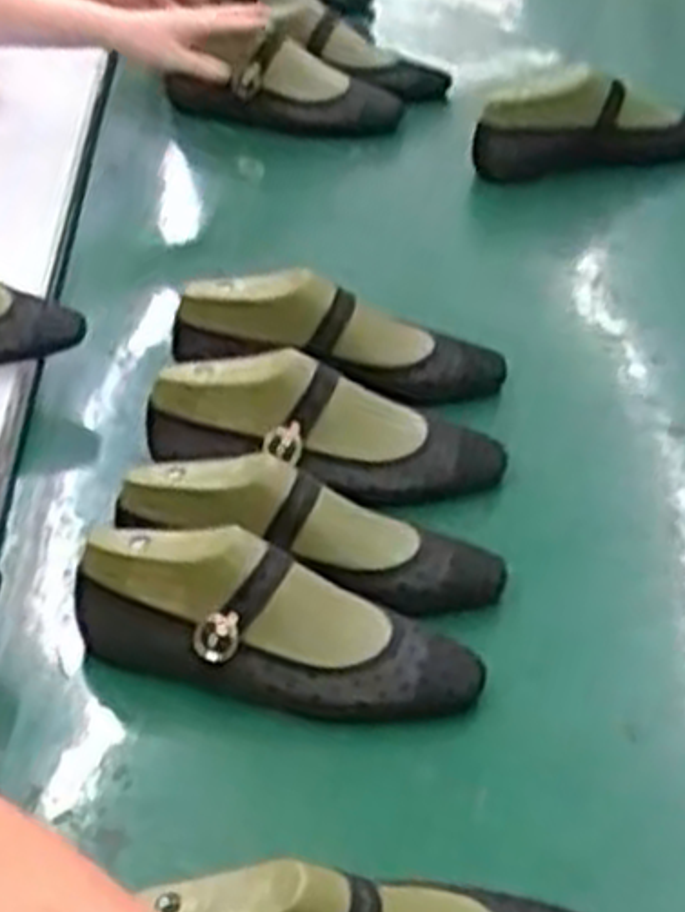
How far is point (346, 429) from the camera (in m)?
1.122
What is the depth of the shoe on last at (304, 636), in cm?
99.4
